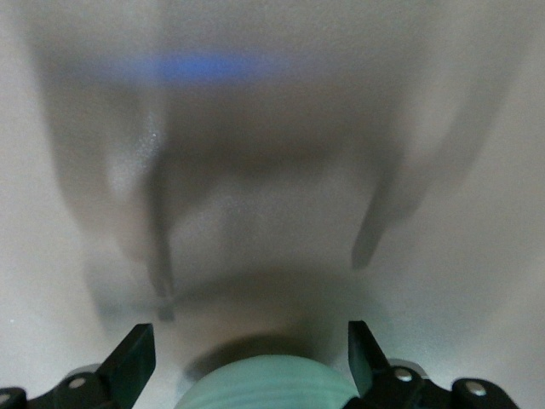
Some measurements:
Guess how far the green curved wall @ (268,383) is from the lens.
162 mm.

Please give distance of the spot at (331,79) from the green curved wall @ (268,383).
142 mm.

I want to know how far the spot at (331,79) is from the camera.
106 mm.

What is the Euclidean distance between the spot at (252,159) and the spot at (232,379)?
119 mm.

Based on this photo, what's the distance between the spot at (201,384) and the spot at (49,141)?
141 mm.

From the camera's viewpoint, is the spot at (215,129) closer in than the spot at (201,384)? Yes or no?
Yes.

